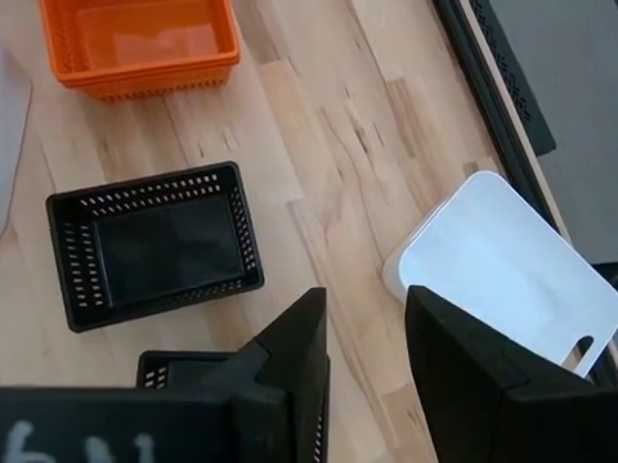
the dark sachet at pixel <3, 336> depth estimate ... Not found
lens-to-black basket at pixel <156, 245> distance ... 392 mm
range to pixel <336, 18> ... 463 mm
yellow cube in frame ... No
